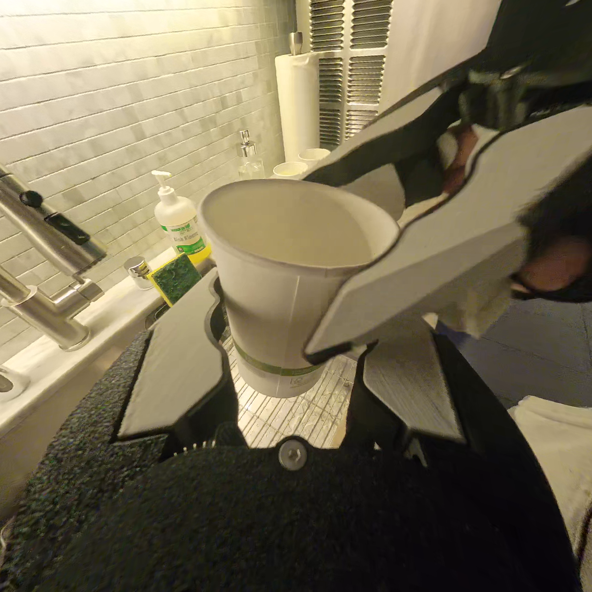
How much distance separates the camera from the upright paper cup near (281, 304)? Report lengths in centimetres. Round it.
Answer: Approximately 9 cm
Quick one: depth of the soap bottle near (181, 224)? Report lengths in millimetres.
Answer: Approximately 506 mm
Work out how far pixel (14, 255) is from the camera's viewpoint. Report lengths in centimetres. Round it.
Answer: Approximately 40 cm
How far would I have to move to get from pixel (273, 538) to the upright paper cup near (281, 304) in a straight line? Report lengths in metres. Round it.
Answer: Approximately 0.06 m
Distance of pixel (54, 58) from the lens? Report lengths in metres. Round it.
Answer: Approximately 0.37 m
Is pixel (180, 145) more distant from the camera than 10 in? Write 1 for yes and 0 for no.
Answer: 1
